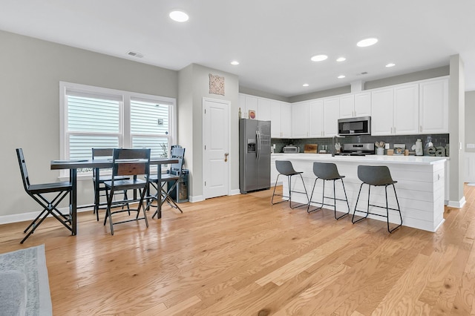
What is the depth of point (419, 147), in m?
5.04
